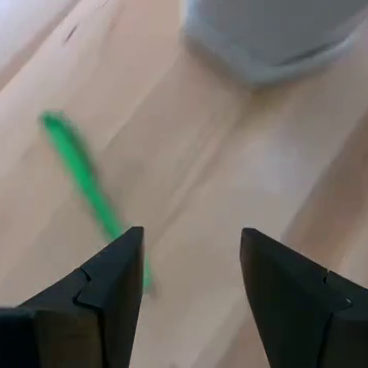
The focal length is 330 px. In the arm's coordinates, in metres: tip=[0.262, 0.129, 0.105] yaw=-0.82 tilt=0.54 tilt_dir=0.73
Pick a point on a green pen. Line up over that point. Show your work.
Green pen: at (86, 184)
Spot straight below the gripper: (182, 247)
Error right in the picture ≈ -0.066 m
Error up in the picture ≈ 0.044 m
Picture right, in the arm's axes = (cos(yaw), sin(yaw)) = (cos(-0.82), sin(-0.82)) = (0.682, -0.731)
Picture up, in the arm's axes = (-sin(yaw), cos(yaw)) = (0.731, 0.682)
Move = error right · picture right + error up · picture up = -0.066 · (0.682, -0.731) + 0.044 · (0.731, 0.682) = (-0.013, 0.078) m
Goal = tip + move = (0.262, 0.129) + (-0.013, 0.078) = (0.249, 0.207) m
Length of the move = √((-0.013)² + 0.078²) = 0.079 m
Already lined up (within 0.02 m)? 0.079 ≥ 0.02, so no
